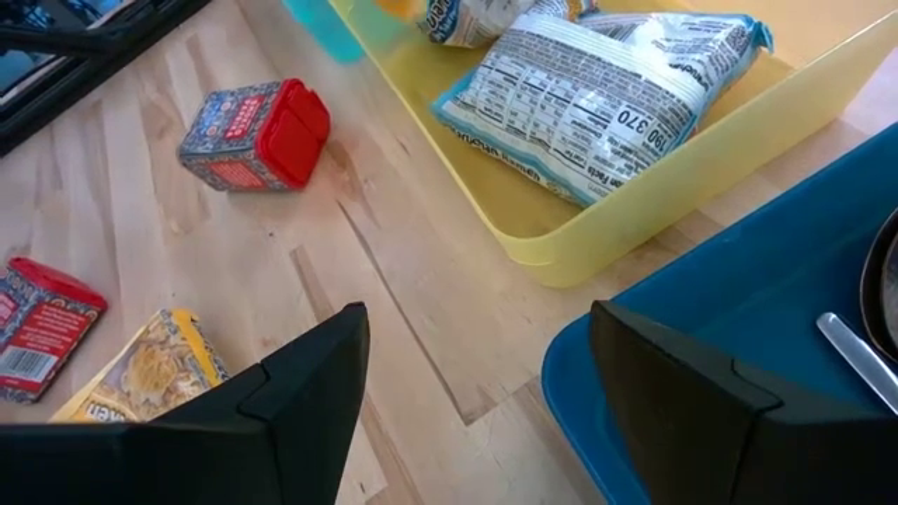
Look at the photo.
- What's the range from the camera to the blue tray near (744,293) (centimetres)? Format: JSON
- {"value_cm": 17.7}
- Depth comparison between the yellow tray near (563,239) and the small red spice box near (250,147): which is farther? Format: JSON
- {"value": "small red spice box"}
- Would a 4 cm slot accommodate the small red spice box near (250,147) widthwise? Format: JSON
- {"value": false}
